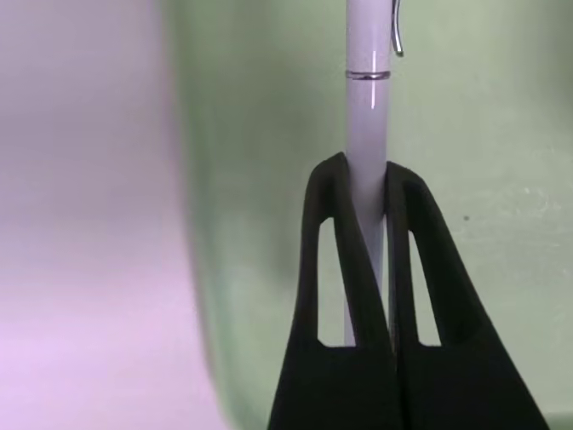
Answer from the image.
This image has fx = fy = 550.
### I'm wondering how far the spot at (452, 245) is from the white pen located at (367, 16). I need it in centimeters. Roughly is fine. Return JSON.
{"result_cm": 6}

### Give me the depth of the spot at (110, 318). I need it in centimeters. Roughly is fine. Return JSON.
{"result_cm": 21}

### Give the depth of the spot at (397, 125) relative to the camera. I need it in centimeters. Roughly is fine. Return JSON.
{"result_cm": 18}

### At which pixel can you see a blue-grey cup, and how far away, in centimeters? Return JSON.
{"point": null, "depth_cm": null}

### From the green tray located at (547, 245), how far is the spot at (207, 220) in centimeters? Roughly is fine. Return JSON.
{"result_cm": 12}

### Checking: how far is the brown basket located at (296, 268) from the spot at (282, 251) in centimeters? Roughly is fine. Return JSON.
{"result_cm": null}

